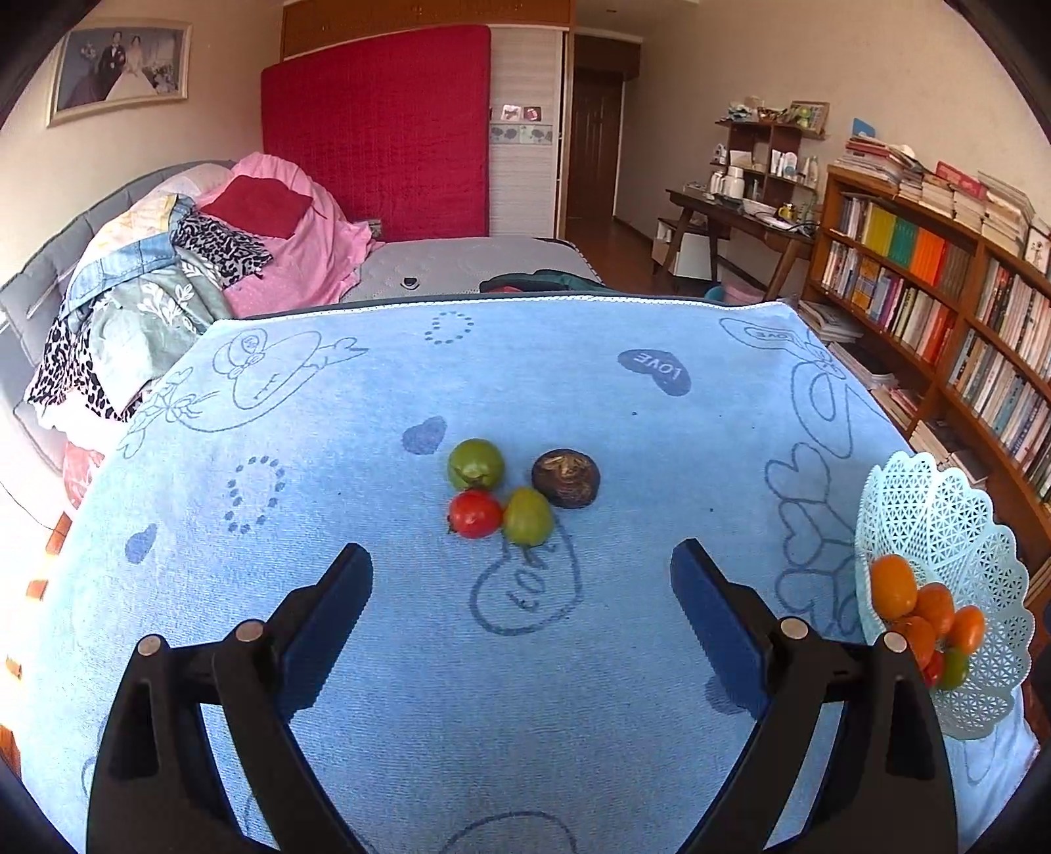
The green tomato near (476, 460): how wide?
The real width of the green tomato near (476, 460) is roughly 3.3cm.
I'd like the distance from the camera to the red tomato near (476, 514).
The camera is separated from the red tomato near (476, 514) by 21.3cm.
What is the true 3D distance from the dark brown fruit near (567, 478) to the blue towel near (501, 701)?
The 3D distance between the dark brown fruit near (567, 478) and the blue towel near (501, 701) comes to 12.8cm.
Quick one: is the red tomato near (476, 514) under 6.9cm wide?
Yes.
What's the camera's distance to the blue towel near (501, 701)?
From the viewpoint of this photo, the blue towel near (501, 701) is 15.6cm away.
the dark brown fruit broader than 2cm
Yes.
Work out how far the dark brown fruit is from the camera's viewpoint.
From the lens, the dark brown fruit is about 23.3cm away.
